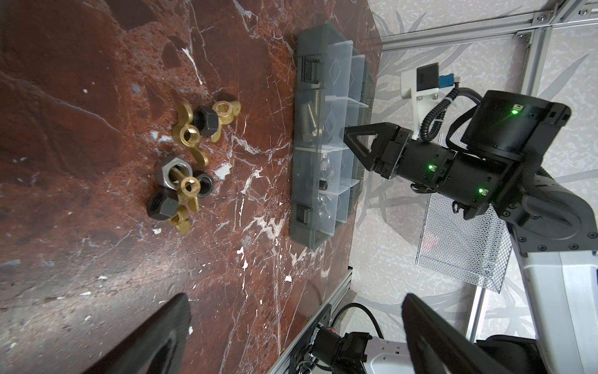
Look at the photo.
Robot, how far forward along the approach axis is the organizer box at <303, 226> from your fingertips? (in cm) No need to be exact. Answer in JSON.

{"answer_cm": 21}

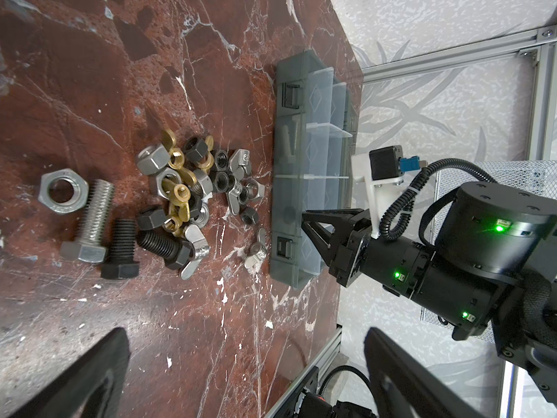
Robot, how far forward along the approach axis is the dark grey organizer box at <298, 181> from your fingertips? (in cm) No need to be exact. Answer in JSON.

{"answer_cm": 23}

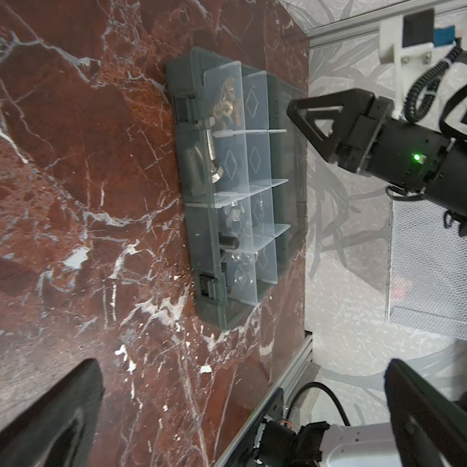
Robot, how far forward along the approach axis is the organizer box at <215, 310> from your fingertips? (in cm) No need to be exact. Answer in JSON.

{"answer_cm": 19}

